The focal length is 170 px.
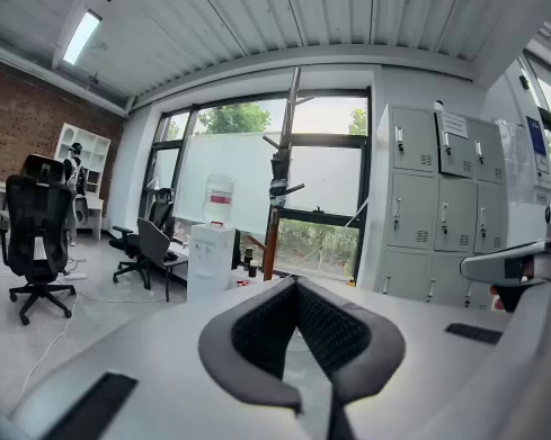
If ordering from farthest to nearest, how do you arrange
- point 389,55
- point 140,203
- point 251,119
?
point 140,203 > point 251,119 > point 389,55

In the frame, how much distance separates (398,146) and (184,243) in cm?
254.3

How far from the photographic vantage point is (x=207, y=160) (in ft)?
7.196

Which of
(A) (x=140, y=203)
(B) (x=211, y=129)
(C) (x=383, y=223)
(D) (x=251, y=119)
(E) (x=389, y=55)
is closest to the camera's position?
(C) (x=383, y=223)

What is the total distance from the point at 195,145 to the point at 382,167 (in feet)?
8.032

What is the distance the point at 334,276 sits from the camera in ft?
5.557

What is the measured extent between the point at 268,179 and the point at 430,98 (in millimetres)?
1898

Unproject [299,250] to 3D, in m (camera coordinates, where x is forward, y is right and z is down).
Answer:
(1.810, 0.249, 0.329)

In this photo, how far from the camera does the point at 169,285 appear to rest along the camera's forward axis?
186.4 cm

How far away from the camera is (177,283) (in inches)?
77.50

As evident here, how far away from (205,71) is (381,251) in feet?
9.333

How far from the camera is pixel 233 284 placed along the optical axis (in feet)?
5.364

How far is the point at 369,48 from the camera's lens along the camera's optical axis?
1.028m

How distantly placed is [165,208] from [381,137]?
229.6 cm

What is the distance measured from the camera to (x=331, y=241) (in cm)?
168.4

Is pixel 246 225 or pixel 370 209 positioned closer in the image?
pixel 370 209

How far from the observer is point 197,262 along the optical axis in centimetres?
143.7

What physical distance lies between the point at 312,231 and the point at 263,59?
2.041 m

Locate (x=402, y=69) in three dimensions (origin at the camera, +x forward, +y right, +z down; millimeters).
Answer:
(1022, 1256, -1492)

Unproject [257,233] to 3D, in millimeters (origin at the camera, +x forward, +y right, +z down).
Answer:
(1947, -205, 155)

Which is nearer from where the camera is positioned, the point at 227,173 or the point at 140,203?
the point at 227,173

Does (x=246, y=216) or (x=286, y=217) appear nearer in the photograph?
(x=286, y=217)

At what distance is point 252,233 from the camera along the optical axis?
6.453 ft
